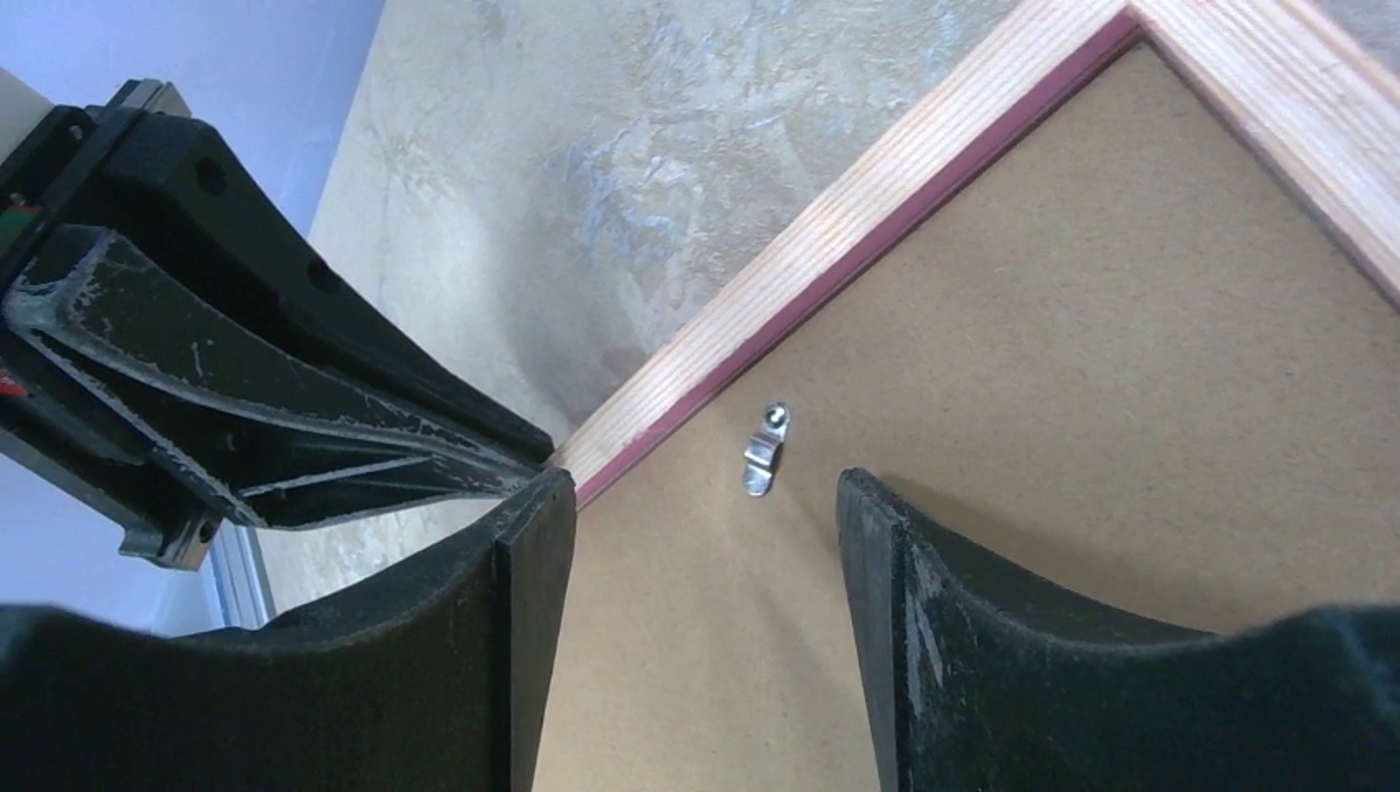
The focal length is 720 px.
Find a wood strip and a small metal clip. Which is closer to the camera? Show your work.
Wood strip: pixel (1062, 37), depth: about 12.8 cm
Small metal clip: pixel (760, 454), depth: about 17.4 cm
Comparison: 12.8 < 17.4
Closer to the camera: wood strip
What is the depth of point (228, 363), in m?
0.15
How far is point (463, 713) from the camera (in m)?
0.08
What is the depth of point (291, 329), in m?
0.17
